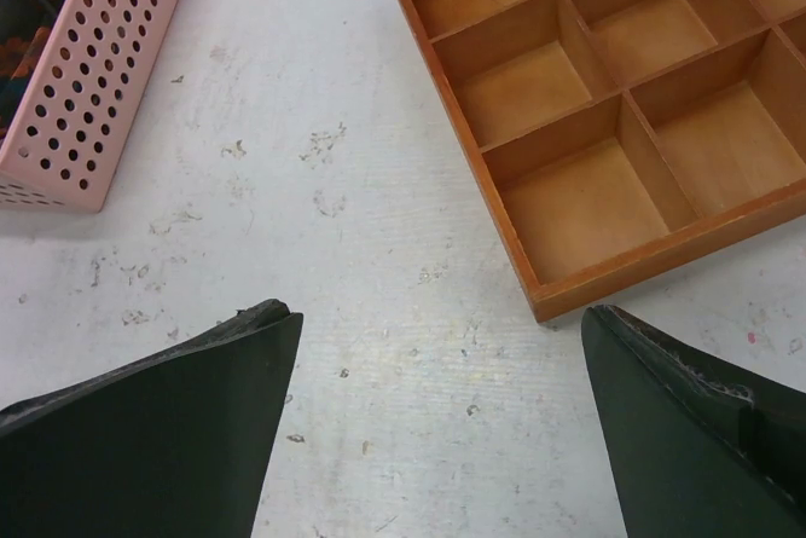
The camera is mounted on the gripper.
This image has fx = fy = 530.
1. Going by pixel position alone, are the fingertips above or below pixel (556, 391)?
above
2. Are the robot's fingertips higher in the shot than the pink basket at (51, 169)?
no
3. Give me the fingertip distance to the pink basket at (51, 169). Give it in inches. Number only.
13.0
